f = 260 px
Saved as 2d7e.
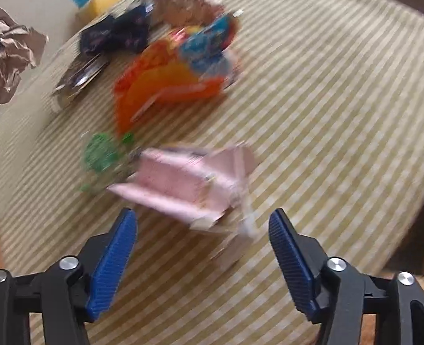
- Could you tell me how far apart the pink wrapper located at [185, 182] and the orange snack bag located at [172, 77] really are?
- 8.8 centimetres
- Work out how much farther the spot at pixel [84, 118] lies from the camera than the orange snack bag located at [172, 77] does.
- 6.7 centimetres
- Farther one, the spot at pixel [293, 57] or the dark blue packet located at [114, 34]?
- the dark blue packet located at [114, 34]
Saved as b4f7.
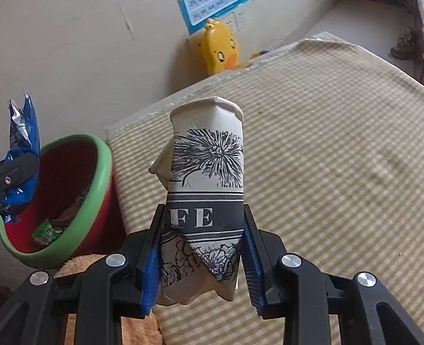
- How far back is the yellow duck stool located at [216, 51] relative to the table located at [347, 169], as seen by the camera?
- 46.2 centimetres
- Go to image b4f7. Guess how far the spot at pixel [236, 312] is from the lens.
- 22.3 centimetres
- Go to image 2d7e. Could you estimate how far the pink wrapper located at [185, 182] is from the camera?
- 14.7 centimetres
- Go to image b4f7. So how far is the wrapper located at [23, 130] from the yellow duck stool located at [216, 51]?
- 70.3 centimetres
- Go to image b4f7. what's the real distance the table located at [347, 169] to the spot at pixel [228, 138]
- 24.4 centimetres
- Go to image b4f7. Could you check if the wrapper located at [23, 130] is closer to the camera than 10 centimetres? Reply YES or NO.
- NO
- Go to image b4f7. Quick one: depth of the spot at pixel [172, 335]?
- 21.8 centimetres
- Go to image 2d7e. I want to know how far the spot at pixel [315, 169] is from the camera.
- 15.9 centimetres
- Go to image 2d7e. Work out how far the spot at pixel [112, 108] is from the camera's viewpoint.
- 24.3 centimetres
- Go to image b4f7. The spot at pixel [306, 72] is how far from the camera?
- 41.5 centimetres
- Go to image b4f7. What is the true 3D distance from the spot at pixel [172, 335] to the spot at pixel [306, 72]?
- 44.7 centimetres
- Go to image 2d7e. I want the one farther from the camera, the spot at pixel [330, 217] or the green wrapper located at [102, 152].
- the green wrapper located at [102, 152]
